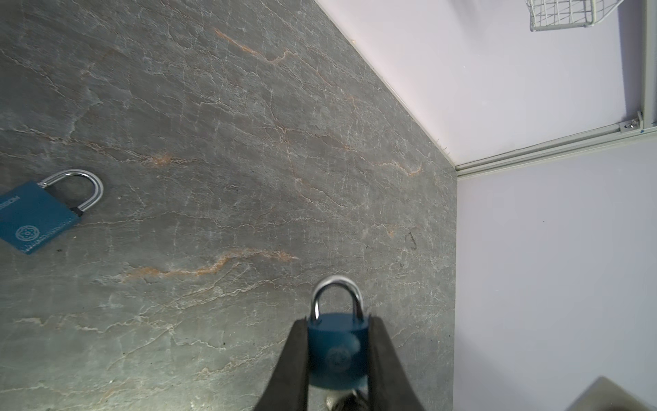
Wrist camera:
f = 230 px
For the spot at (106, 35) and the spot at (477, 286), which is farther from the camera? Reply in plain English.
=> Looks like the spot at (477, 286).
For the spot at (266, 318) and the spot at (85, 125), which is farther from the camera? Reply in plain English.
=> Looks like the spot at (266, 318).
For the spot at (167, 130) and the spot at (548, 119), which is farther from the camera? Reply in plain English.
=> Looks like the spot at (548, 119).
